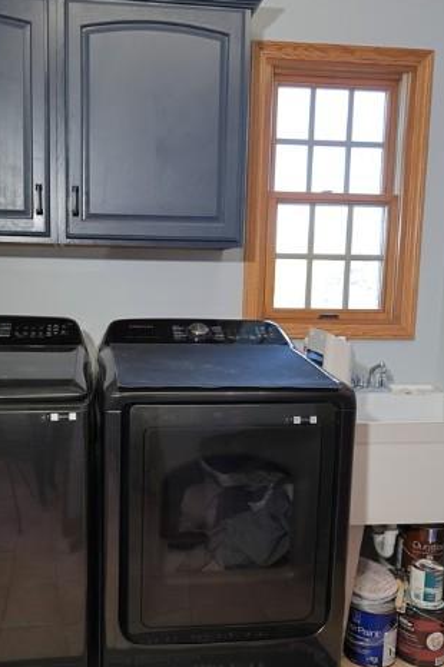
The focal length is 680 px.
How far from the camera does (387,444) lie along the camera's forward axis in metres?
2.25

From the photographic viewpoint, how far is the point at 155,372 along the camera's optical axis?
78.1 inches

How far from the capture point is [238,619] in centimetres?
191

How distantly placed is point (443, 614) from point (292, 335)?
1.16m

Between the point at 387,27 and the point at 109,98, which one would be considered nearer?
the point at 109,98

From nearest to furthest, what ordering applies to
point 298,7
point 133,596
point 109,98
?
point 133,596, point 109,98, point 298,7

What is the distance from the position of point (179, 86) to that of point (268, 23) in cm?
59

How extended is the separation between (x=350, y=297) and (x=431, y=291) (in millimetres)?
325

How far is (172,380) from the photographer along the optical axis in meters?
1.92

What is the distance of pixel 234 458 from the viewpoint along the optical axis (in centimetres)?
188

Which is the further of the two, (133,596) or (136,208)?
(136,208)

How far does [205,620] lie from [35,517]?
0.57 m

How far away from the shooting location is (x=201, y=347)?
2.35 metres

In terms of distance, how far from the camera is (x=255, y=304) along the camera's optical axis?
8.89 ft

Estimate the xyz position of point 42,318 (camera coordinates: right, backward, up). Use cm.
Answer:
(-64, -239, 5)

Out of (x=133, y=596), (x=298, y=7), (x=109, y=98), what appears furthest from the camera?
(x=298, y=7)

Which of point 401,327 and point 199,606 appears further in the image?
point 401,327

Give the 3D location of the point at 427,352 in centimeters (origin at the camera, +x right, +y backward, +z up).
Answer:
(84, -291, -9)

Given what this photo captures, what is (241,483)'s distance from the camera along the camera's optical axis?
1.90 meters

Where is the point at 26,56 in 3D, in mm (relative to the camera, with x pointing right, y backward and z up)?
(-619, -2182, 871)

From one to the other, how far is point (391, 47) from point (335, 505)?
1.81m

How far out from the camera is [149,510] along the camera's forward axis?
1.83m

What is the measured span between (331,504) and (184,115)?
1.33 meters
